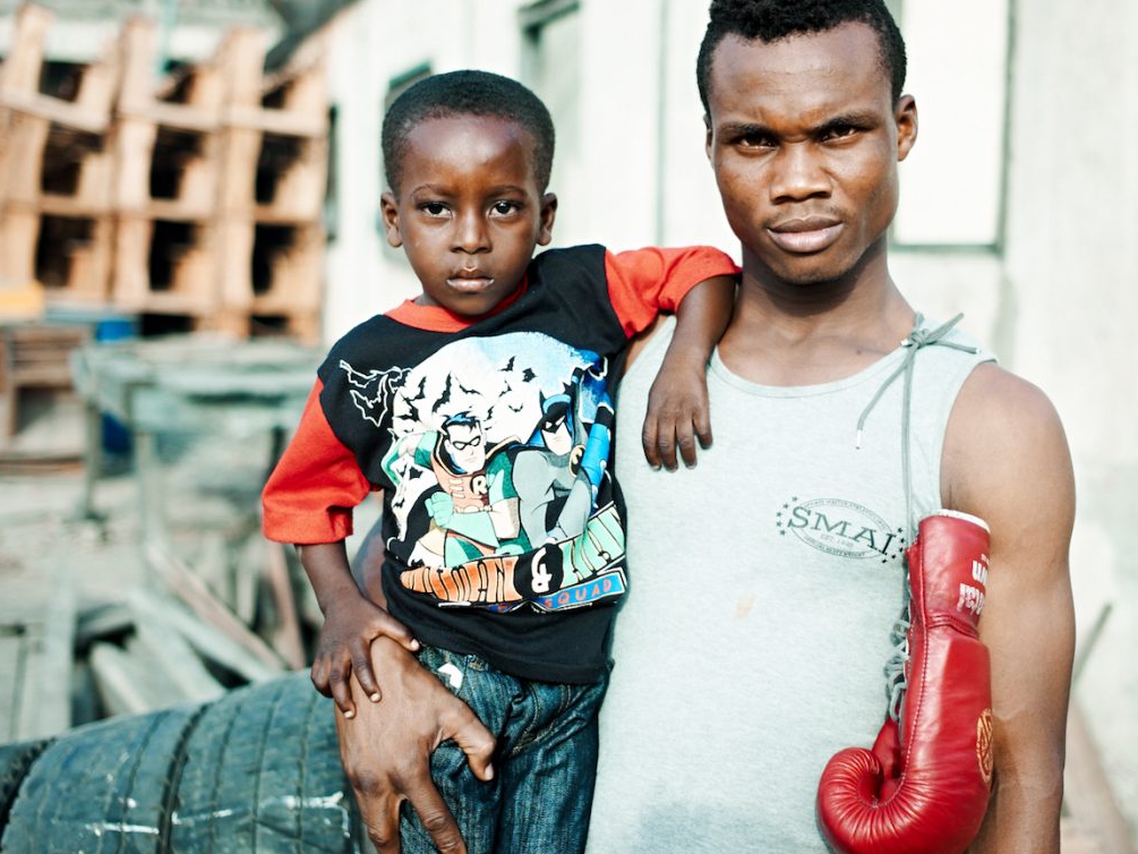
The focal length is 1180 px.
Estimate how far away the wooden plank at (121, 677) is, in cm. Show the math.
Endpoints: (101, 642), (133, 714)
True size ≈ 31.8 cm
Apparent size = sqrt((133 - 101)^2 + (714 - 642)^2) = 79 px
Depth = focal length * true size / apparent size = 1180 * 31.8 / 79 = 475.0 cm
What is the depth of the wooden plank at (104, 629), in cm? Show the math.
Endpoints: (74, 636), (133, 617)
True size ≈ 28.1 cm
Apparent size = sqrt((133 - 74)^2 + (636 - 617)^2) = 62 px
Depth = focal length * true size / apparent size = 1180 * 28.1 / 62 = 534.8 cm
